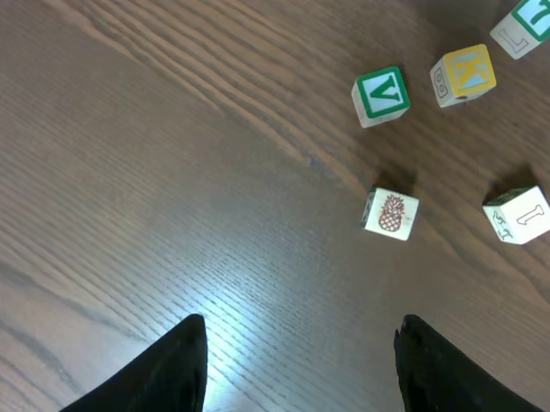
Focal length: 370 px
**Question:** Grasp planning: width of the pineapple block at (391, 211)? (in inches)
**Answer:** Probably around 1.3 in.

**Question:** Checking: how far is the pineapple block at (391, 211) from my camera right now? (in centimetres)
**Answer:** About 25.1 cm from the camera.

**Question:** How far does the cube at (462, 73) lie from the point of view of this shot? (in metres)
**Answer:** Roughly 0.249 m from the viewpoint.

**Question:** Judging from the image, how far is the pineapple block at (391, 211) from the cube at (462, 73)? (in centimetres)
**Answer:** The distance is about 10.4 cm.

